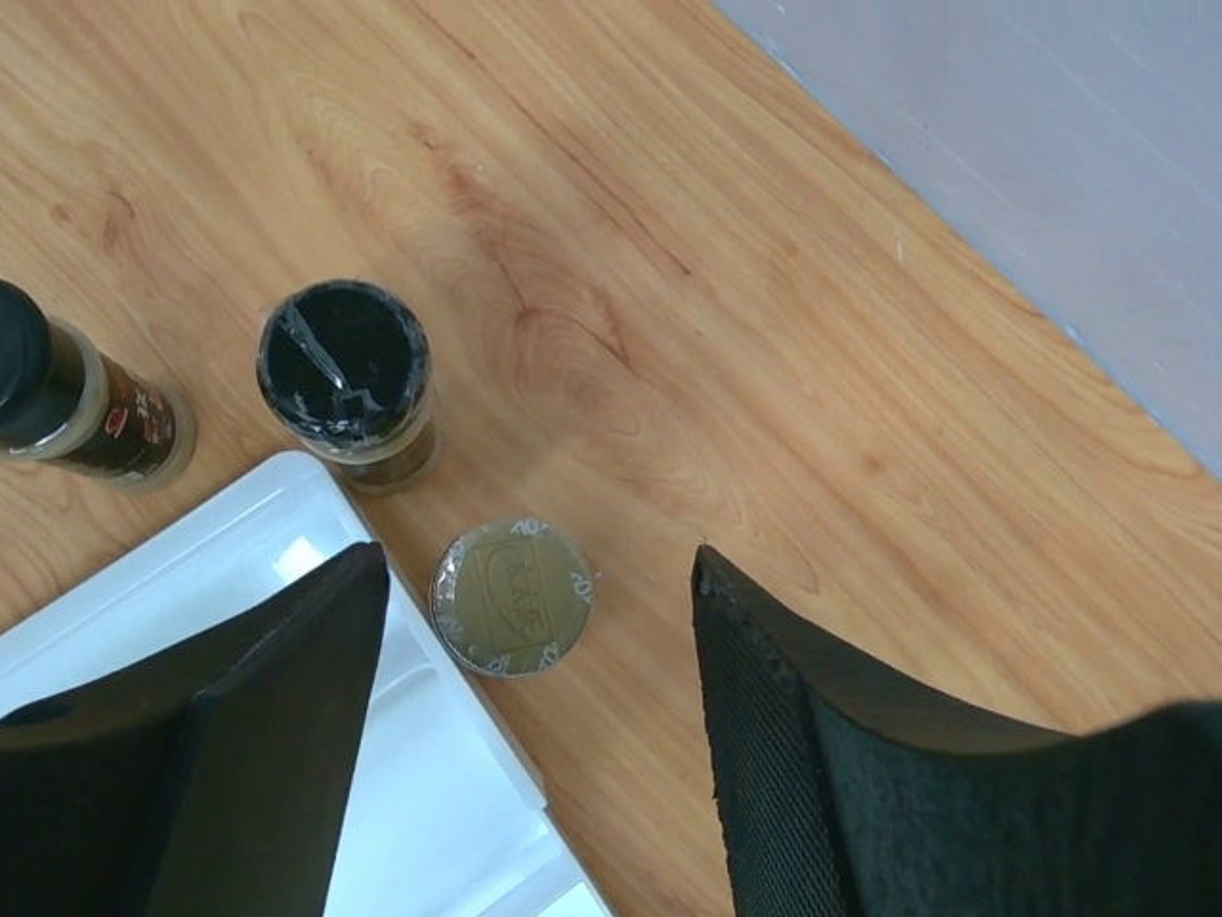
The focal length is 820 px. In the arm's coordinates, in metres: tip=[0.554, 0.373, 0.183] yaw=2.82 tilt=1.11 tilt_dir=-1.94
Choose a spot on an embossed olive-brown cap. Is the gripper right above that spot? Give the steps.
Embossed olive-brown cap: pixel (512, 583)
Spot straight below the gripper: (530, 561)
Gap right in the image ≈ -0.003 m
Gap up in the image ≈ -0.004 m
Image right, in the arm's axes = (cos(yaw), sin(yaw)) = (cos(2.82), sin(2.82)) = (-0.949, 0.316)
Image up, in the arm's axes = (-sin(yaw), cos(yaw)) = (-0.316, -0.949)
Move = gap right × image right + gap up × image up = -0.003 × (-0.949, 0.316) + (-0.004) × (-0.316, -0.949) = (0.004, 0.003) m
New position = tip + move = (0.554, 0.373) + (0.004, 0.003) = (0.558, 0.376) m
Length of the move = √(0.004² + 0.003²) = 0.005 m
Lined up (within 0.02 m)? 0.005 < 0.02, so yes
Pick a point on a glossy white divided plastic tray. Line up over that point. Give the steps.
Glossy white divided plastic tray: pixel (455, 851)
Spot straight below the gripper: (530, 561)
Gap right in the image ≈ -0.016 m
Gap up in the image ≈ -0.080 m
Image right, in the arm's axes = (cos(yaw), sin(yaw)) = (cos(2.82), sin(2.82)) = (-0.949, 0.316)
Image up, in the arm's axes = (-sin(yaw), cos(yaw)) = (-0.316, -0.949)
Move = gap right × image right + gap up × image up = -0.016 × (-0.949, 0.316) + (-0.080) × (-0.316, -0.949) = (0.040, 0.071) m
New position = tip + move = (0.554, 0.373) + (0.040, 0.071) = (0.594, 0.444) m
Length of the move = √(0.040² + 0.071²) = 0.081 m
Lined up already (within 0.02 m)? 0.081 ≥ 0.02, so no
